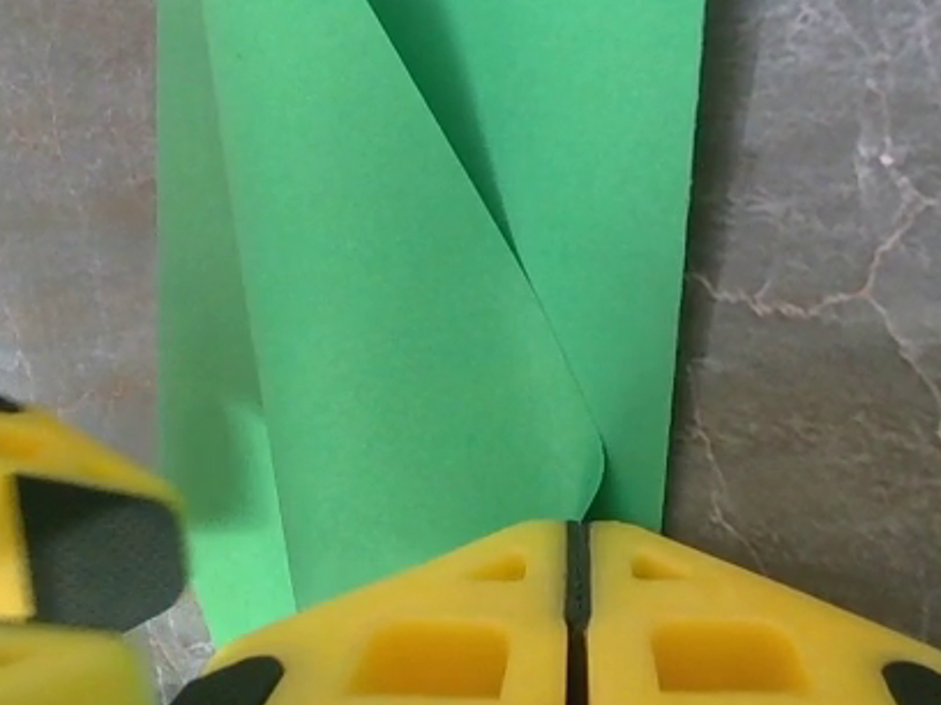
Is the paper located at x=460, y=141 still farther away than 0.91 centimetres along the line the tool tip is pointing?
(A) No
(B) Yes
(B)
which way to nudge the arm for the paper located at x=460, y=141, left or right
(A) right
(B) left
(B)
